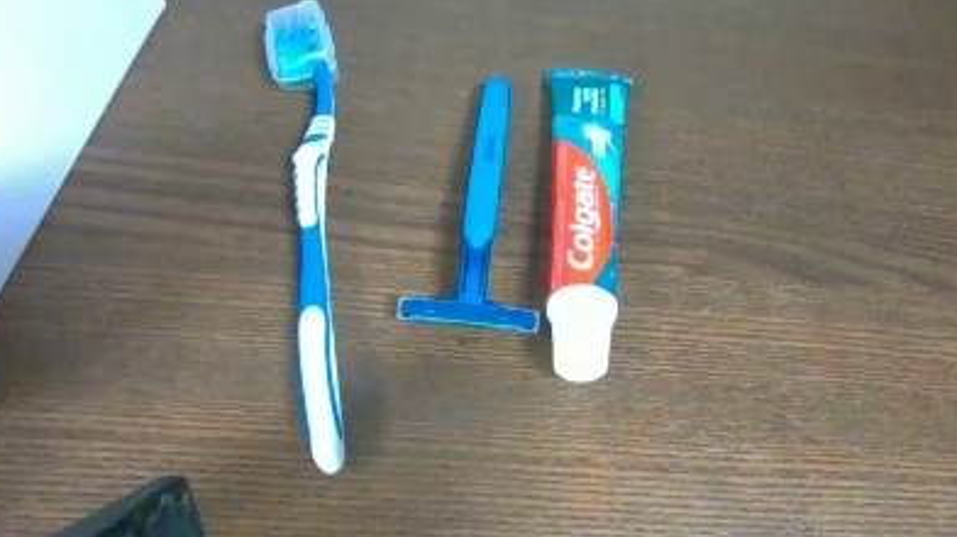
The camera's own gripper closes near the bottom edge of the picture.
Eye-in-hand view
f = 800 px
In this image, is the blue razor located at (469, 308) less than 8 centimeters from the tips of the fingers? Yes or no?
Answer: no
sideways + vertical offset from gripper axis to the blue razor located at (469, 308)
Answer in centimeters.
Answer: Shift 3.7 centimeters to the left and 5.5 centimeters down.
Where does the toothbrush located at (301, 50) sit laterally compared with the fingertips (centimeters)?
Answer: My estimate is 11.0 centimeters to the left.
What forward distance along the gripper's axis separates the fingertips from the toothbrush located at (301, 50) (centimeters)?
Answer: That'd be 23.3 centimeters.
